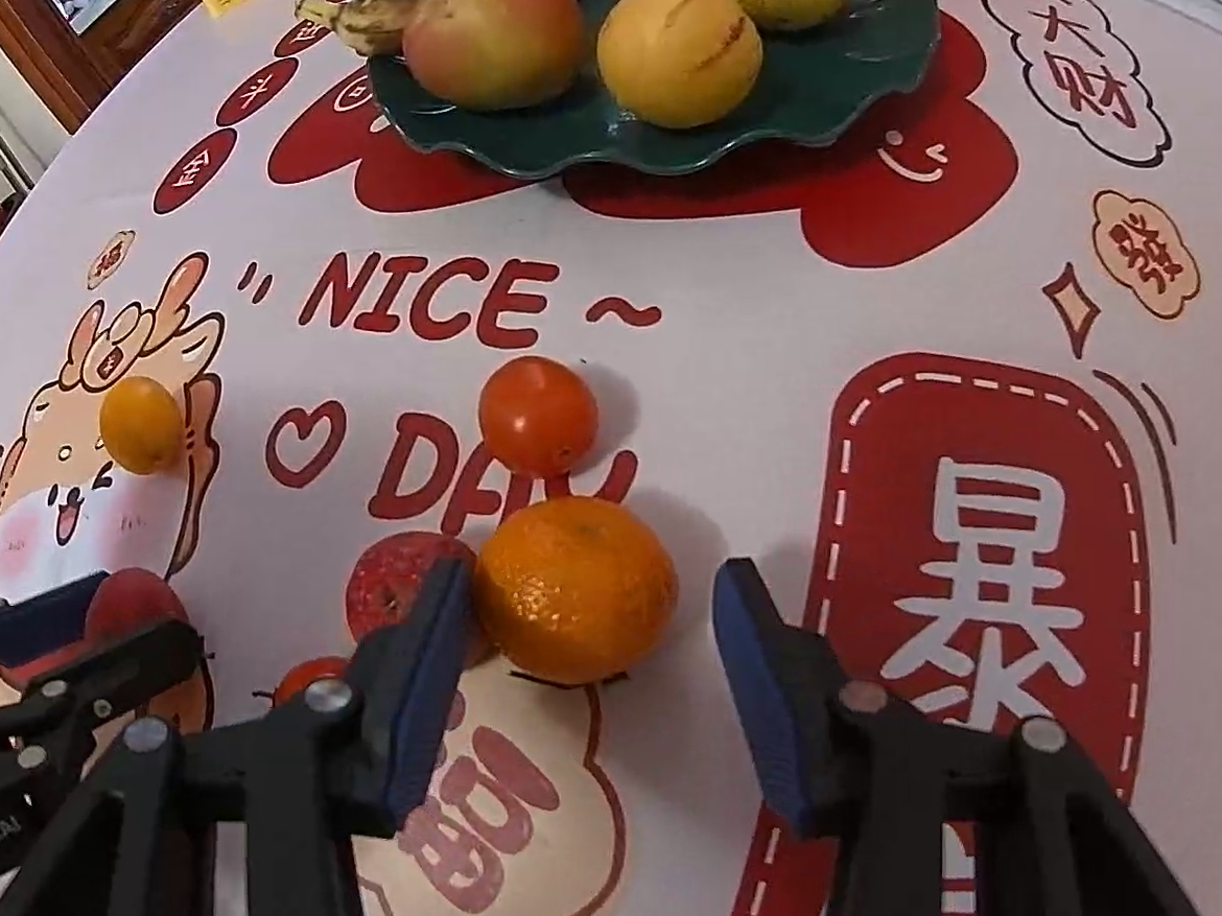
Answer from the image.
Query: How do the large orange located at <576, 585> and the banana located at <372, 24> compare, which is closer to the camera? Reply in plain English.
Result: the large orange
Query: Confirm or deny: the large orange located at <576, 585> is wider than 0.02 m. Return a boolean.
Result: True
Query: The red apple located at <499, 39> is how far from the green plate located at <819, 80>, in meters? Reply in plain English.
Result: It's about 0.113 m.
